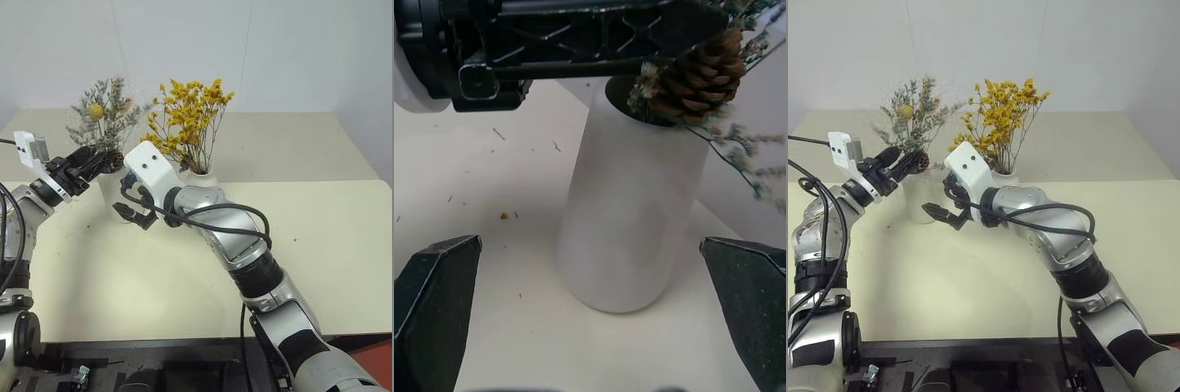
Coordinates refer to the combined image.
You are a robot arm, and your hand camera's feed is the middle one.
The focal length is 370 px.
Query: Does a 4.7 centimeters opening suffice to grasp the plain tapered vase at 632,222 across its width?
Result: No.
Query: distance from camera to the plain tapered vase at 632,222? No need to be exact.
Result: 20 centimeters.
